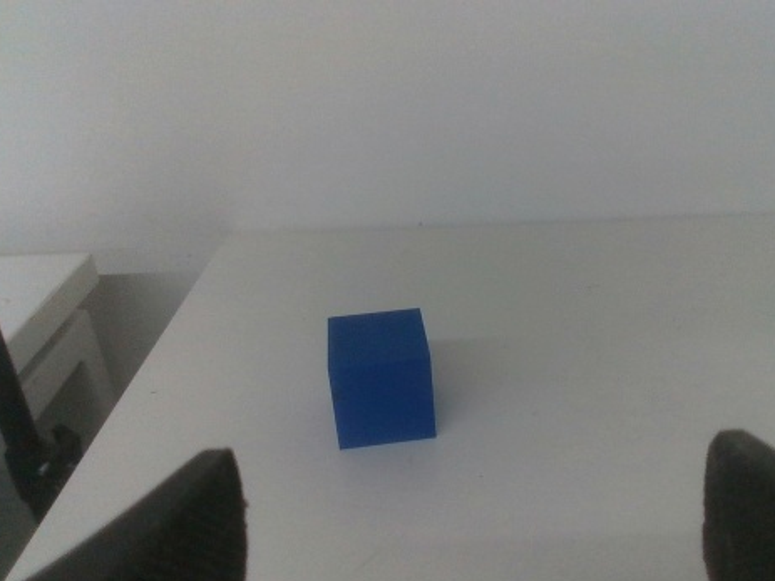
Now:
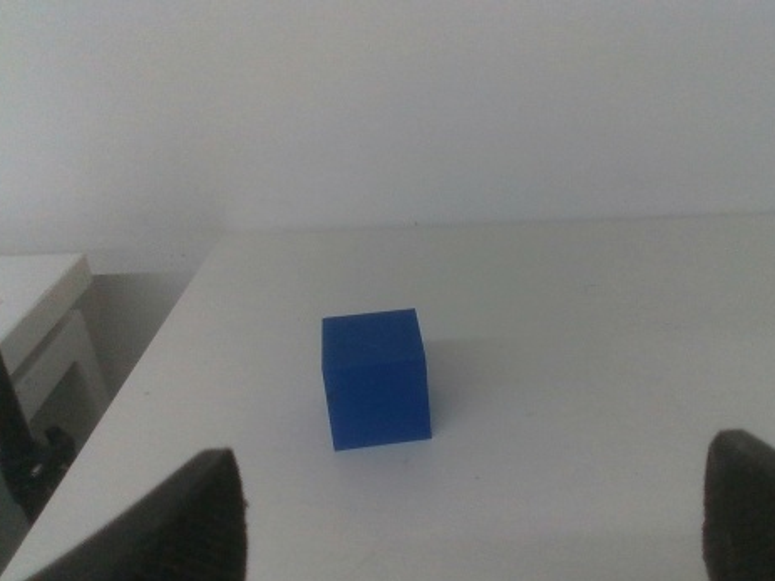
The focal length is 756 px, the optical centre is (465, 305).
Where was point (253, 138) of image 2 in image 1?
[258, 138]
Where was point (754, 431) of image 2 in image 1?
[755, 431]
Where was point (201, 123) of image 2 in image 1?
[207, 123]
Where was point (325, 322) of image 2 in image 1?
[330, 321]
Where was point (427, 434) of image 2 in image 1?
[432, 433]
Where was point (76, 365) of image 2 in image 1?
[82, 365]
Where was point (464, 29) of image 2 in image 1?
[469, 29]
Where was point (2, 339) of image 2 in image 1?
[9, 338]
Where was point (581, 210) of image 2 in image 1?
[585, 210]
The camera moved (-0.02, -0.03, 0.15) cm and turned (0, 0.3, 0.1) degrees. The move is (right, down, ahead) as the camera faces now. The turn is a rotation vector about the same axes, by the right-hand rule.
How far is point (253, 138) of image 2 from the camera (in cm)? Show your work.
In image 1: (258, 138)
Lens distortion: small
With the camera's turn undone = (258, 138) rotated by (0, -0.3, -0.1) degrees = (253, 138)
Shift in x = 253 - 253 = 0 px, too small to triangulate
Depth by eye: about 61.0 cm
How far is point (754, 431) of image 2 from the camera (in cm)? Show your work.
In image 1: (755, 431)
Lens distortion: small
With the camera's turn undone = (755, 431) rotated by (0, -0.3, -0.1) degrees = (751, 430)
Shift in x = 751 - 754 = -3 px, too small to triangulate
Depth by eye: about 38.0 cm
